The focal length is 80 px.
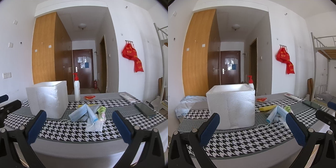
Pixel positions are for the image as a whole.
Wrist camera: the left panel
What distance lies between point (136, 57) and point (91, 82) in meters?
2.98

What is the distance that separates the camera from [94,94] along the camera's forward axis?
69.3cm

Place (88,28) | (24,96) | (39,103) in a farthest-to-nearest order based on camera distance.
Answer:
(88,28) > (24,96) > (39,103)

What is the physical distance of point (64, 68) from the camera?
230.0cm

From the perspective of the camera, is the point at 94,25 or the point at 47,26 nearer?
the point at 47,26

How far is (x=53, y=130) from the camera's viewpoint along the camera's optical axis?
0.26 meters

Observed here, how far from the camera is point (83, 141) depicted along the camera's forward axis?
204 mm

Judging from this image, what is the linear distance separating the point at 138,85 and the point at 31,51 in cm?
251.9

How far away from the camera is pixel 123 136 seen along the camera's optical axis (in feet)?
0.21

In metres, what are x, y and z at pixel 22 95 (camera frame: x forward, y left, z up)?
(1.173, 1.166, -0.203)

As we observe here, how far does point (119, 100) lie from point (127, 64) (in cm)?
116.2

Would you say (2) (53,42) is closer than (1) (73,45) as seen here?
Yes

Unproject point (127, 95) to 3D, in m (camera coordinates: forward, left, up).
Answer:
(0.557, -0.350, -0.088)

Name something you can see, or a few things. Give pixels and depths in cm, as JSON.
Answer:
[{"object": "white tissue pack", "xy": [94, 127], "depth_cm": 25.9}, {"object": "houndstooth tablecloth", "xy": [66, 130], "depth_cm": 25.9}, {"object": "green packet", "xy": [101, 111], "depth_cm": 32.3}, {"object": "red snack packet", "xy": [89, 97], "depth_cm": 56.5}, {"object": "remote", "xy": [127, 97], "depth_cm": 51.3}, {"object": "pump bottle", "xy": [77, 89], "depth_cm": 54.0}]

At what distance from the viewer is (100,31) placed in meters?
2.39

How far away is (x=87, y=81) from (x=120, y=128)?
13.216 ft

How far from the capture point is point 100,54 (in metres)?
2.91

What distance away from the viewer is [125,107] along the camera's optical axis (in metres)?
0.42
